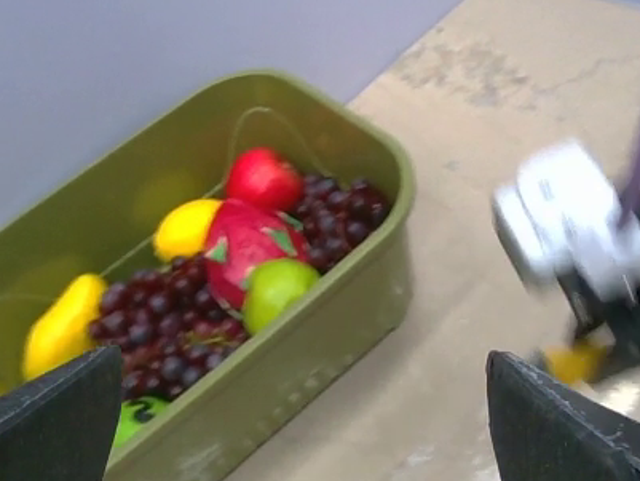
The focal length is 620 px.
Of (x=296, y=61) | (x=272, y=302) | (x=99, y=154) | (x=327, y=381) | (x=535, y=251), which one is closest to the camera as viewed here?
(x=535, y=251)

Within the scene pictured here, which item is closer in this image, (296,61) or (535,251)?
(535,251)

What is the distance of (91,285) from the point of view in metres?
0.603

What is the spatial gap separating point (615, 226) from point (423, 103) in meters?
0.552

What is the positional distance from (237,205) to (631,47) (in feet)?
1.694

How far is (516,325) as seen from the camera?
0.558 meters

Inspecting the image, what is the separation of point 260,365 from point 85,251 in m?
0.272

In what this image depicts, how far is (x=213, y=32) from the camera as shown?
630 millimetres

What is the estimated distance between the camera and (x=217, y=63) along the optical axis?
2.132 ft

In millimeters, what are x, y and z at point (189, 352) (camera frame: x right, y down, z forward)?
(-110, 94, 525)

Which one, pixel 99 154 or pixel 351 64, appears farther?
pixel 351 64

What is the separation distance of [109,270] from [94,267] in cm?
1.5

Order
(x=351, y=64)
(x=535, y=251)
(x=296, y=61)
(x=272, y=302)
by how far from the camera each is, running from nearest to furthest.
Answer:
(x=535, y=251)
(x=272, y=302)
(x=296, y=61)
(x=351, y=64)

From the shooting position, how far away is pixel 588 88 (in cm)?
71.6

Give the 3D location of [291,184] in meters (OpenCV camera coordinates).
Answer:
(-0.029, -0.056, 0.630)

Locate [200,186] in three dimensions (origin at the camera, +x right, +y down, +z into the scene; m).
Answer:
(-0.126, -0.057, 0.663)

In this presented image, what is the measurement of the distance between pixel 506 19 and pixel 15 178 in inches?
24.89

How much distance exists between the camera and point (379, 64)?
0.819 metres

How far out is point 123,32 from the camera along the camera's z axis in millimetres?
567

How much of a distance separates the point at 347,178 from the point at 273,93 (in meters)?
0.109

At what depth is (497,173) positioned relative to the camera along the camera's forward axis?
672 millimetres

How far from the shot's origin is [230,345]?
0.531m

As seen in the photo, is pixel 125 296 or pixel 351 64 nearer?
pixel 125 296
